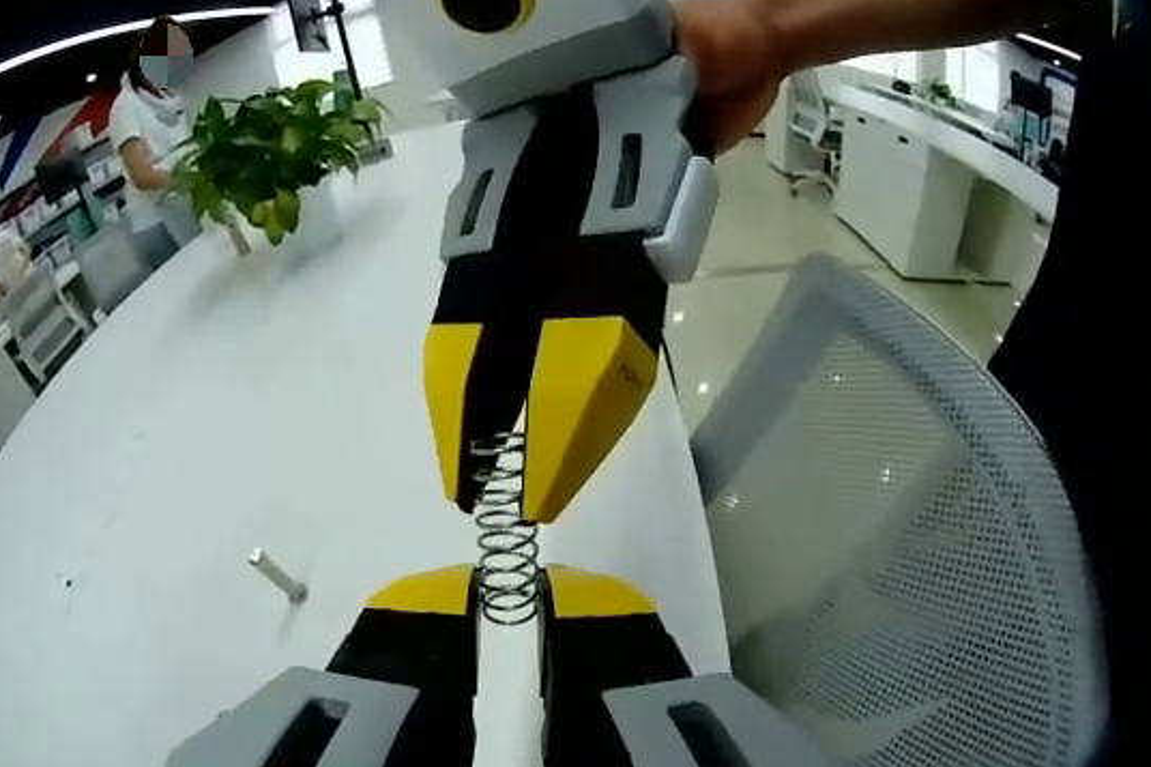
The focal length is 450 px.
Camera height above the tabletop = 26.5 centimeters
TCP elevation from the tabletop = 14.7 centimeters
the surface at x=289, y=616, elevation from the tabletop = 0.0 centimeters
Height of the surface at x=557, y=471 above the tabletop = 18.7 centimeters
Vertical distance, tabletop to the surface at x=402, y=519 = 0.0 centimeters
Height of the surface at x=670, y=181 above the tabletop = 23.1 centimeters
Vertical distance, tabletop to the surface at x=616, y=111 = 24.4 centimeters
